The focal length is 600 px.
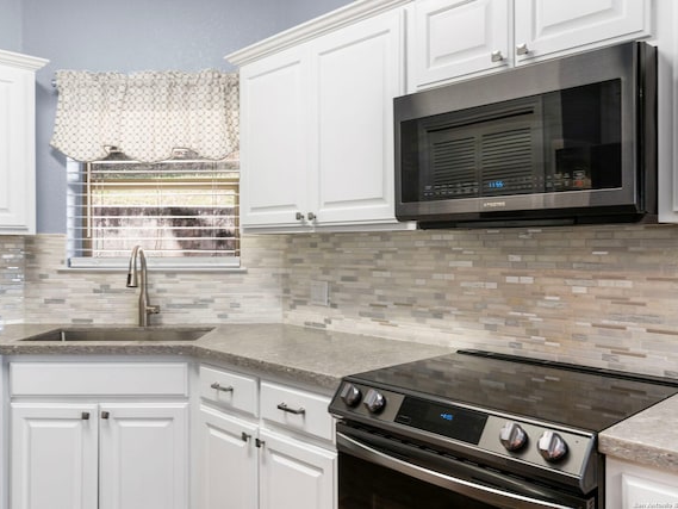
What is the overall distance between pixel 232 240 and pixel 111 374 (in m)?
0.93

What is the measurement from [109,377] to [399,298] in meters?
1.19

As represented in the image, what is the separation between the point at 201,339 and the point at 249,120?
0.96 m

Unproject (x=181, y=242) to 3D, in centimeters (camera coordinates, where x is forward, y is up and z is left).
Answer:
(303, 6, 79)

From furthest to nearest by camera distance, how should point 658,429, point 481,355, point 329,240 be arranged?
point 329,240 > point 481,355 > point 658,429

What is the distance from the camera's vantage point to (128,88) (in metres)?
2.96

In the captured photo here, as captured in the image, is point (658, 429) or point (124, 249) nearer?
point (658, 429)

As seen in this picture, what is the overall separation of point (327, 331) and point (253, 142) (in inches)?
35.3

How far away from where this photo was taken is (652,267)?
1688 millimetres

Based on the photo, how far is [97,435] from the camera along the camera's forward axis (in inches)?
93.4

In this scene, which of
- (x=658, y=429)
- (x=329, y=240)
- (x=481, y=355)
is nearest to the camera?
(x=658, y=429)

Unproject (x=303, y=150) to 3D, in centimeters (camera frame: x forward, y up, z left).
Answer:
(235, 41, 14)

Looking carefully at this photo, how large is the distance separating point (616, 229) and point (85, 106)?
248cm

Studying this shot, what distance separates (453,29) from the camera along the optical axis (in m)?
1.83

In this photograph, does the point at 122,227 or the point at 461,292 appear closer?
the point at 461,292

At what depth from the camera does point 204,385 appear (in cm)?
231

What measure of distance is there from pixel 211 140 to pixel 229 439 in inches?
56.5

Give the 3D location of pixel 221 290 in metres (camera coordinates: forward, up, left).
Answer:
(2.98, -0.18, 0.59)

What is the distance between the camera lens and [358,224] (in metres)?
2.17

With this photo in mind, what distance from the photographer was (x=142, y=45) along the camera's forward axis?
3.03 meters

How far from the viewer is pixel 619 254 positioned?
5.77 ft

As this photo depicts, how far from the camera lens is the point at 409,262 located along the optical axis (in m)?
2.38

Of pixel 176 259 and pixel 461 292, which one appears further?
pixel 176 259
